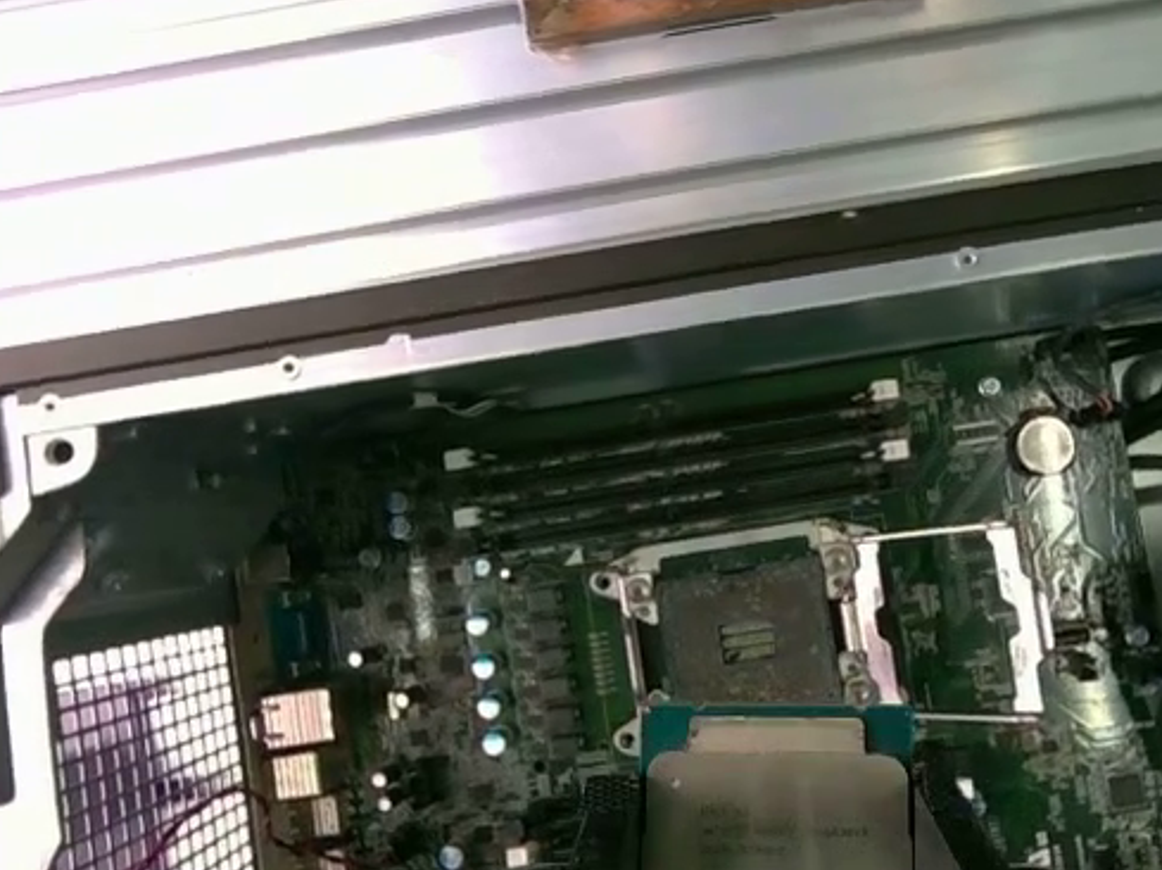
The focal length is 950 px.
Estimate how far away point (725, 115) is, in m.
0.36
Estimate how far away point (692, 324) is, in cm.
18.8
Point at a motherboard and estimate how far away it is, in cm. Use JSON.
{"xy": [970, 555], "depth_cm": 33.1}
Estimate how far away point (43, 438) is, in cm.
19.1
